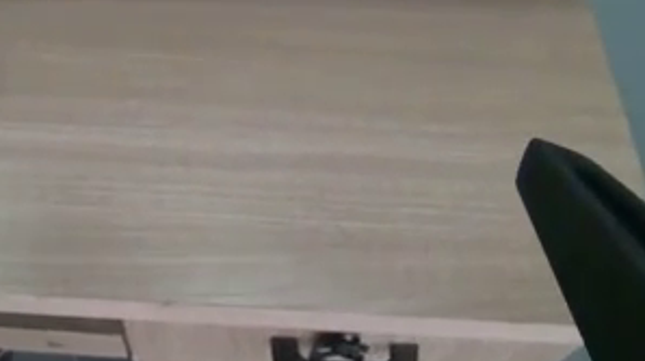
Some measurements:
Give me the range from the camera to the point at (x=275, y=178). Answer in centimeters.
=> 48.5
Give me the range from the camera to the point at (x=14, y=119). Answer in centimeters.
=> 48.1
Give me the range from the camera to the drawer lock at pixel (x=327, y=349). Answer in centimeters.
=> 49.6
